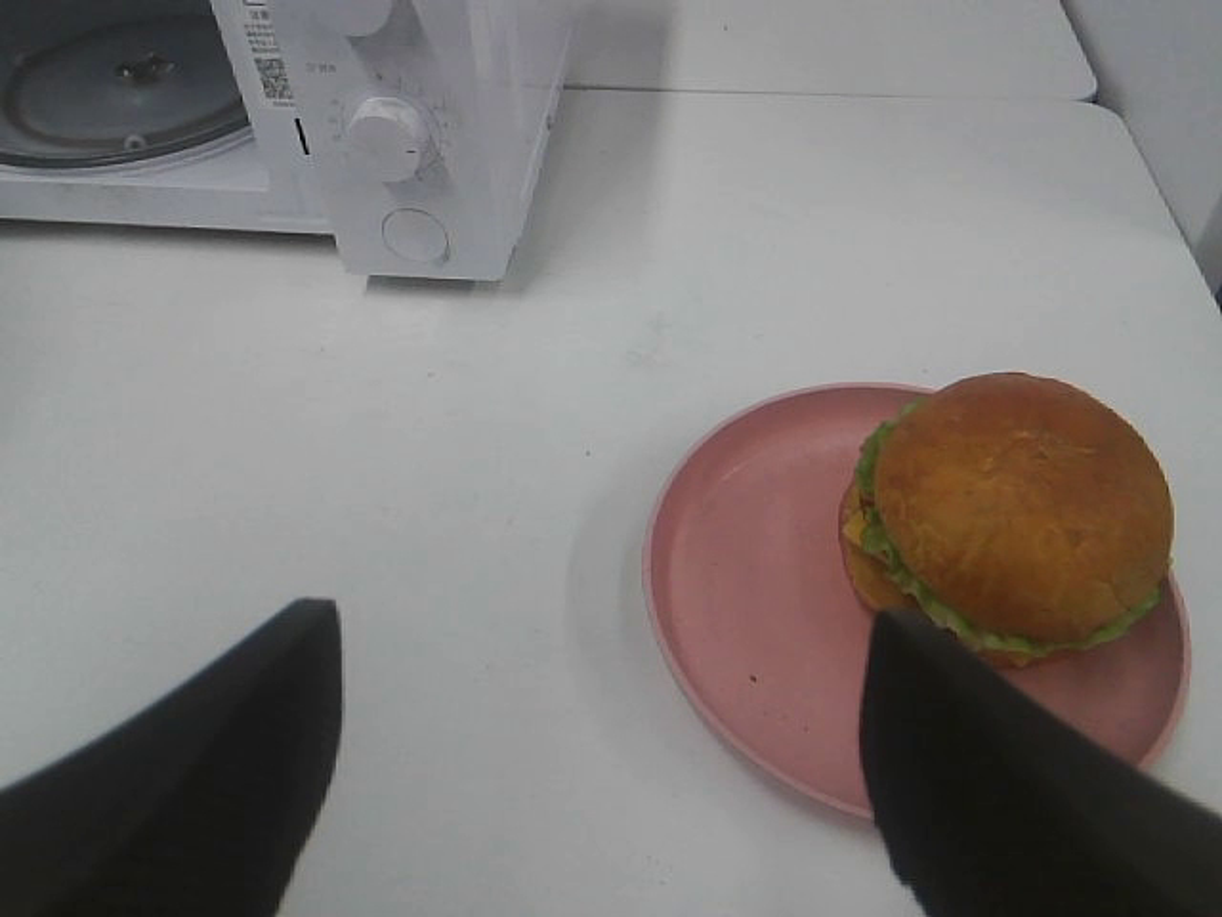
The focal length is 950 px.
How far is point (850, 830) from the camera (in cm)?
33.8
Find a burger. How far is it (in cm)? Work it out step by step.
Location: (1012, 512)
Endpoints: (861, 447), (1161, 581)
Span in the image = √((1161 - 861)² + (581 - 447)²) = 329 px
Actual span ≈ 10.5 cm
Distance = focal length × actual span / span in the image = 950 × 10.5 / 329 = 30.3 cm
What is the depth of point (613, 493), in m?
0.445
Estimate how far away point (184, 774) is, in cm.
7.5
